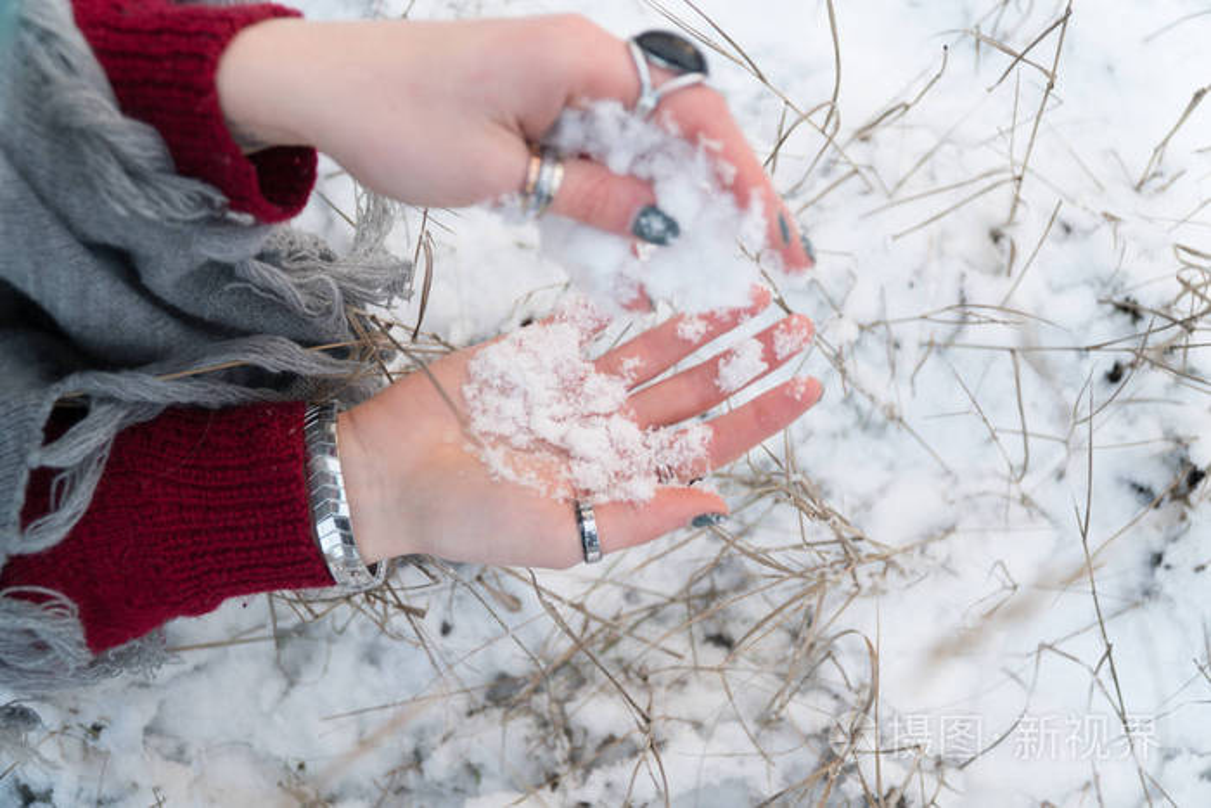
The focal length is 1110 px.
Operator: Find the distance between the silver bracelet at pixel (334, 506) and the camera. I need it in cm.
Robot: ~40.6 centimetres
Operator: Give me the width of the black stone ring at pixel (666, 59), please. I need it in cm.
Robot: ~2.3 centimetres
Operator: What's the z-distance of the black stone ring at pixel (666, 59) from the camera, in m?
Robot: ~0.335 metres
